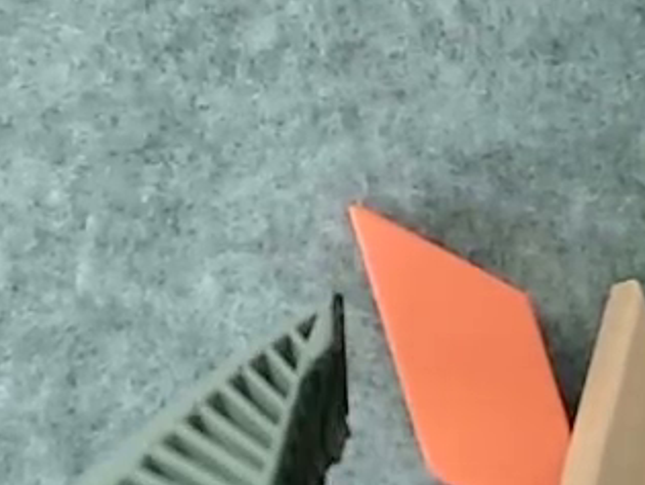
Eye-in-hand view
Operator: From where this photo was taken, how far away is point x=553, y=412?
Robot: Roughly 0.153m
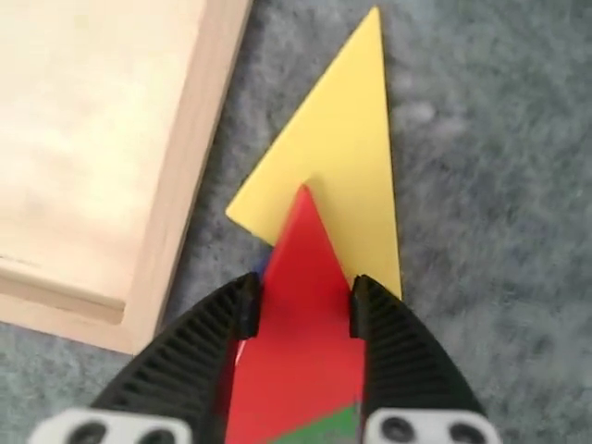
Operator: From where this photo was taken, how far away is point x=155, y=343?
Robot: Roughly 0.093m
